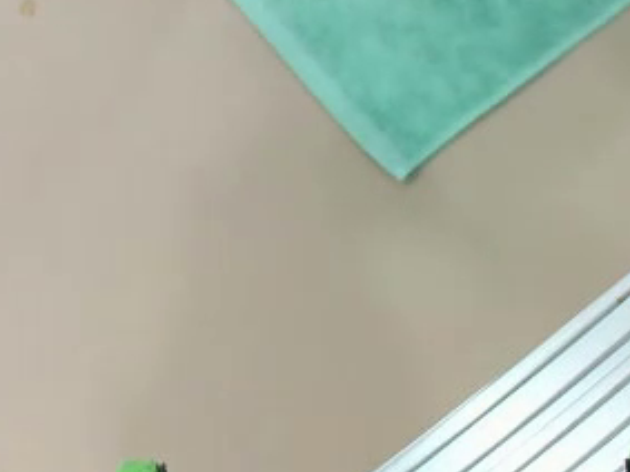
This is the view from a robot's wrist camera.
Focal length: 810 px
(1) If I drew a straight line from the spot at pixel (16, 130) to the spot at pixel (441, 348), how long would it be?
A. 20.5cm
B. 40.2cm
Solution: B
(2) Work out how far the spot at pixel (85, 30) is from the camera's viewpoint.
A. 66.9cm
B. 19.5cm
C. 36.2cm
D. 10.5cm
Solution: A
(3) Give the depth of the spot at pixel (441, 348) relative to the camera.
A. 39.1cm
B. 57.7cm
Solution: B
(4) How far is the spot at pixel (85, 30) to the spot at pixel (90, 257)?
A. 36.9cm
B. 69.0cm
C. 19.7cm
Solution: C
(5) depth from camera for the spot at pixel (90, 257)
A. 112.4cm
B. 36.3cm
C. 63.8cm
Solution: C
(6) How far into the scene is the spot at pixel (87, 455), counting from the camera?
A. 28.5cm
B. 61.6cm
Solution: B
